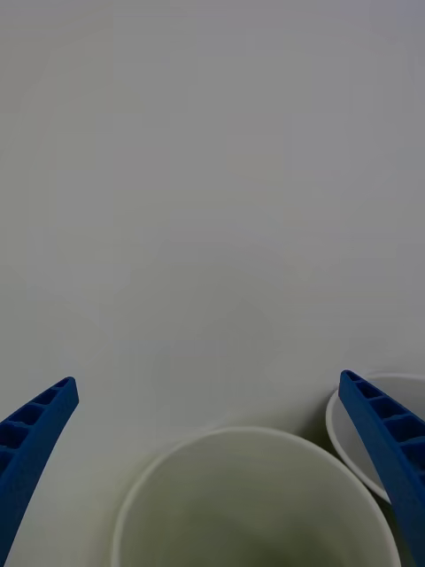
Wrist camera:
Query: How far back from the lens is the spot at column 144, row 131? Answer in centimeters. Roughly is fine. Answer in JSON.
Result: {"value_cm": 26}
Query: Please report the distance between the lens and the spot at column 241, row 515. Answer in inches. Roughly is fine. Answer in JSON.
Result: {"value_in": 14}
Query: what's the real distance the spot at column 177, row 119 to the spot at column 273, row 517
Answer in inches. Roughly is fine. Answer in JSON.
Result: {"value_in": 15}
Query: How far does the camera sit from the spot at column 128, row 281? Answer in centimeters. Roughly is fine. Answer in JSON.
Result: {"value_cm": 28}
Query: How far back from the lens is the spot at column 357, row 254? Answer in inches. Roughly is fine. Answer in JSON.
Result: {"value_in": 15}
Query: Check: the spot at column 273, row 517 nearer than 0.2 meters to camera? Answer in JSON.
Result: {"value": false}
